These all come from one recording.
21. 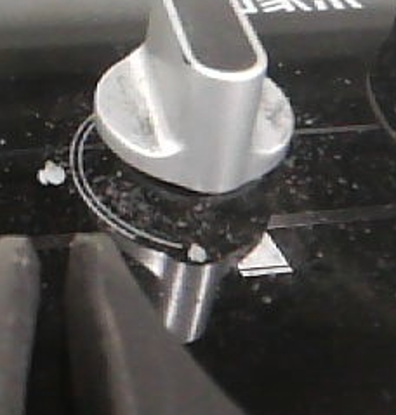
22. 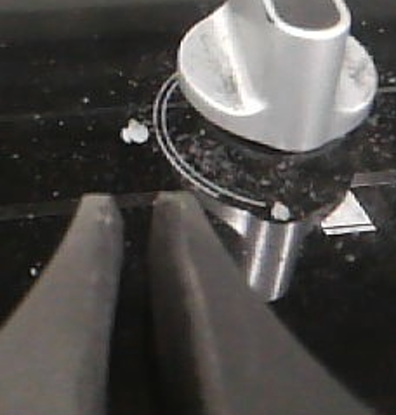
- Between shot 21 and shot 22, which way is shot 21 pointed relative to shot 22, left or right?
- Right
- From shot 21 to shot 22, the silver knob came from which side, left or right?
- Left
